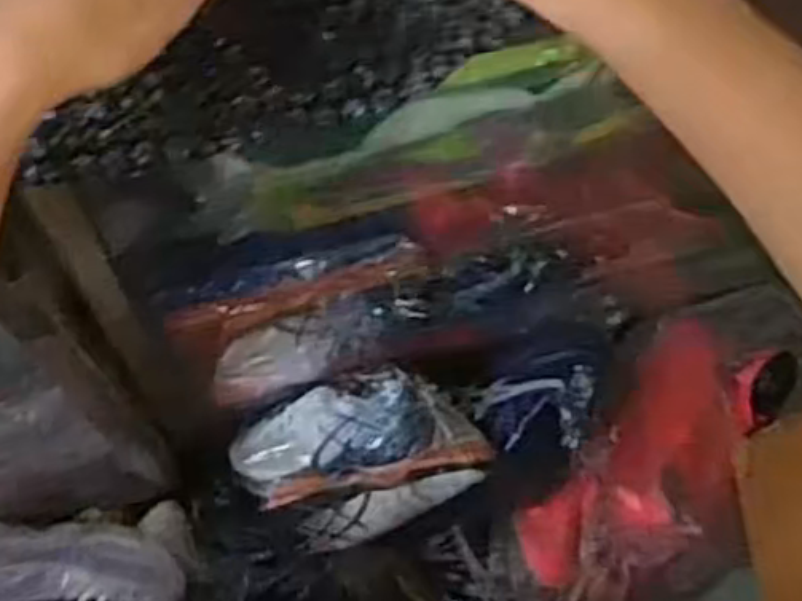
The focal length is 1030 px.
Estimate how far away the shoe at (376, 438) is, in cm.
114.2
